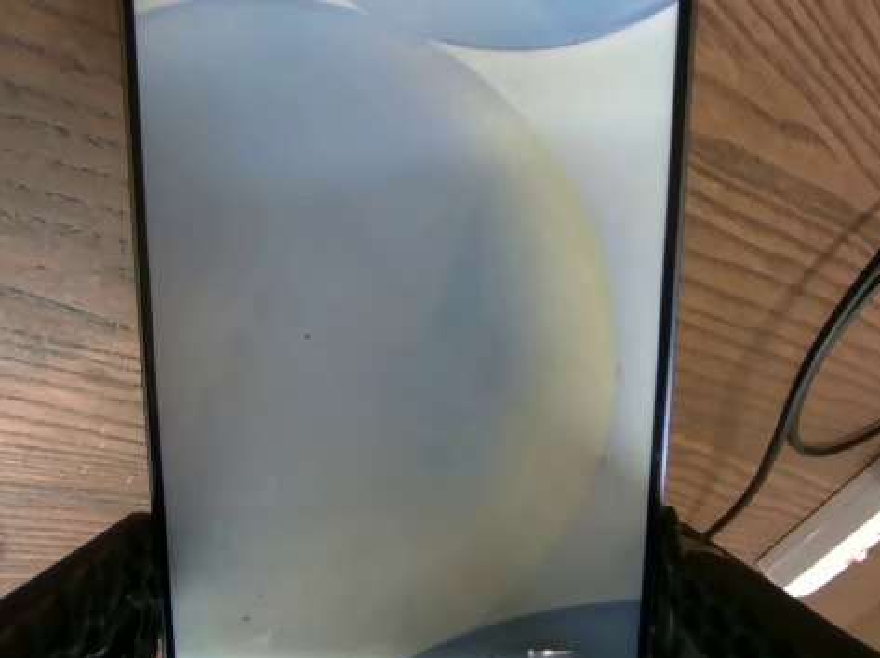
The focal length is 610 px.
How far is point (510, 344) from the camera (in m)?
0.084
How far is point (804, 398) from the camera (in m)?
0.296
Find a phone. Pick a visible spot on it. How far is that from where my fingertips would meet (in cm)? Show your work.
Where the fingertips would meet: pixel (412, 549), depth ≈ 9.5 cm
Phone: pixel (410, 155), depth ≈ 7.9 cm
Forward = object depth - fingertip depth = 7.9 - 9.5 = -1.6 cm
Right of the fingertips ≈ 0.0 cm
Down from the fingertips ≈ -5.7 cm
Distance = √(forward² + right² + down²) = √((-1.6)² + 0.0² + (-5.7)²) = 5.9 cm
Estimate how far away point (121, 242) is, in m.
0.134
